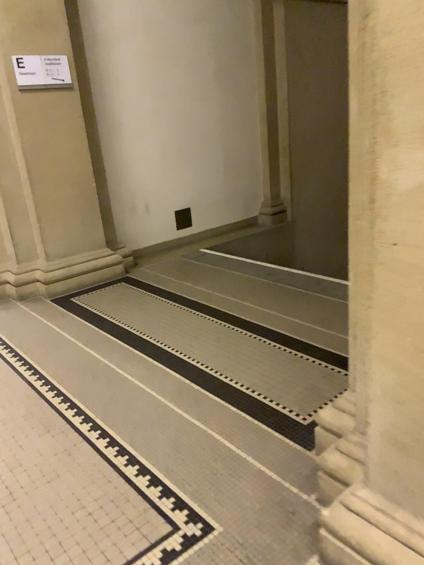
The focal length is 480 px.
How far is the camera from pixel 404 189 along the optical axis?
39.0 inches

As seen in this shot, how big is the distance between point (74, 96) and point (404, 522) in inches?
144

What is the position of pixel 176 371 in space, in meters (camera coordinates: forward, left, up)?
(2.58, 0.19, -0.48)

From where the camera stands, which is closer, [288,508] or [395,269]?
[395,269]

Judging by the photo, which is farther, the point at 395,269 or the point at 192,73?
the point at 192,73

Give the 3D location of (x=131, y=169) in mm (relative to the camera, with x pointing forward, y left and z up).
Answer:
(4544, 765, 1072)

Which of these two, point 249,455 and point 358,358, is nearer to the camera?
point 358,358

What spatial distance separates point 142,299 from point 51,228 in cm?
98

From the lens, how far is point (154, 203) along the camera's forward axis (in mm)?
4792

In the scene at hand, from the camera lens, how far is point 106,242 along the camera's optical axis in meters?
4.43

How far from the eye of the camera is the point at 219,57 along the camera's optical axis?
4.94 m

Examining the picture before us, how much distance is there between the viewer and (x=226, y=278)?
3.94m

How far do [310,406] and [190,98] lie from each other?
12.0 ft

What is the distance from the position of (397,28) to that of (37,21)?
3.40m

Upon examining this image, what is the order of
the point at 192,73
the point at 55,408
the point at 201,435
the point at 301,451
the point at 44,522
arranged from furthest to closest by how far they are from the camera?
1. the point at 192,73
2. the point at 55,408
3. the point at 201,435
4. the point at 301,451
5. the point at 44,522

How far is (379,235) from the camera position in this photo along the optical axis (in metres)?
1.06

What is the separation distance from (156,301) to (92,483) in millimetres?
1871

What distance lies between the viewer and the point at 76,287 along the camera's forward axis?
400 centimetres

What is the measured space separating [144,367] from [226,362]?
457 millimetres

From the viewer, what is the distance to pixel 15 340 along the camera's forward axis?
3192 mm

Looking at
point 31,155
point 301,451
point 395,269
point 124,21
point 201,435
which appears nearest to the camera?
point 395,269

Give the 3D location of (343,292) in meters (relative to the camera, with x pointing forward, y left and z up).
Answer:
(3.46, -0.94, -0.07)

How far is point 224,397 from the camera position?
2309mm
